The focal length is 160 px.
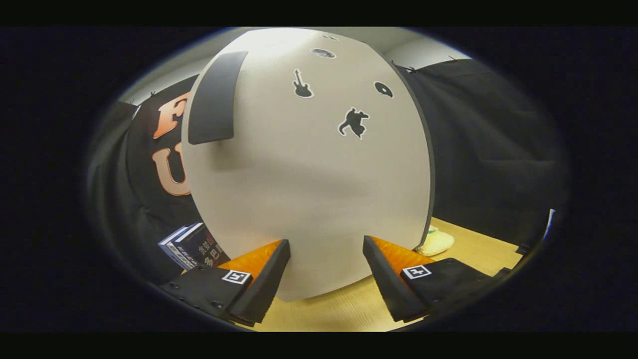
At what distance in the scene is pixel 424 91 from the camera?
2.331 ft

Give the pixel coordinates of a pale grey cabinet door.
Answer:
(309, 179)

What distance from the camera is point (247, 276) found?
7.6 cm

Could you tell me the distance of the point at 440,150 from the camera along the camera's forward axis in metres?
0.779

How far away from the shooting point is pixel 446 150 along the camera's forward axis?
2.524 feet

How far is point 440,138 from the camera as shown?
2.503ft

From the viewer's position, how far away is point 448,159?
77.8 cm

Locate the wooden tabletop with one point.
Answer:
(349,311)

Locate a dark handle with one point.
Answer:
(215, 97)
